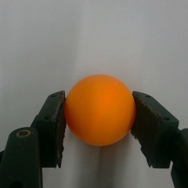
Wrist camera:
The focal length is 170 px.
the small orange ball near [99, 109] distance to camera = 7.2 cm
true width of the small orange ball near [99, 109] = 3.3 cm
